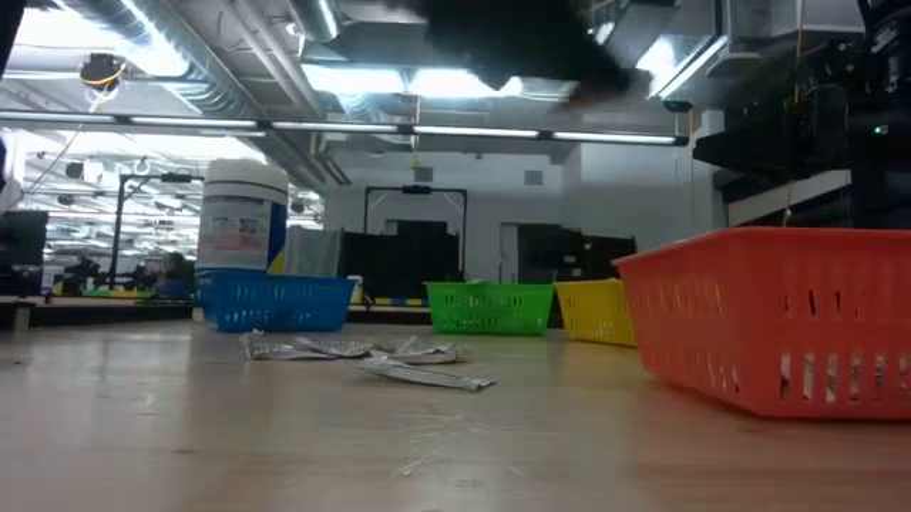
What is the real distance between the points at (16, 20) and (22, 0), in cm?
1.7
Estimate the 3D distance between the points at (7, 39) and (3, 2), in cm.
2.7
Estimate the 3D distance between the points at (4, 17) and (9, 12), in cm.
0.6
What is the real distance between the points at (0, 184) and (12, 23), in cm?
13.1
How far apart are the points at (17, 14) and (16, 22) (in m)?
0.006
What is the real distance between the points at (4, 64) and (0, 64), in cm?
0.3
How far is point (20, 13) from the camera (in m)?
0.38
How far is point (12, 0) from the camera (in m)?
0.37
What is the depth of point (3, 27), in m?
0.37
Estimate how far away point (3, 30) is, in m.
0.37
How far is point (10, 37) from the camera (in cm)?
37.7
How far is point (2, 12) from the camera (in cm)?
36.8
